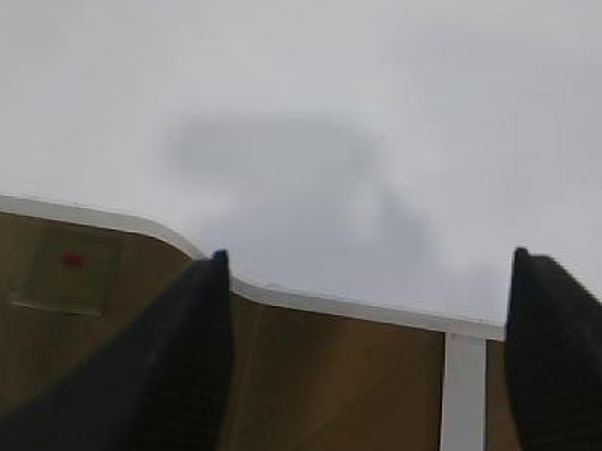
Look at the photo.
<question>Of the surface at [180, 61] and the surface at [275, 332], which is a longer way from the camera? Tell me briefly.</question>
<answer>The surface at [275, 332] is further.</answer>
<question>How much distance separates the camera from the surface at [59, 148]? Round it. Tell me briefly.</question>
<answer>About 37 centimeters.</answer>
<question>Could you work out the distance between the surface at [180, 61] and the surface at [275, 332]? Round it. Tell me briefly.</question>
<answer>Best guess: 86 centimeters.</answer>
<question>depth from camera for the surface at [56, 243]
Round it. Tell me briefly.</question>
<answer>About 125 centimeters from the camera.</answer>
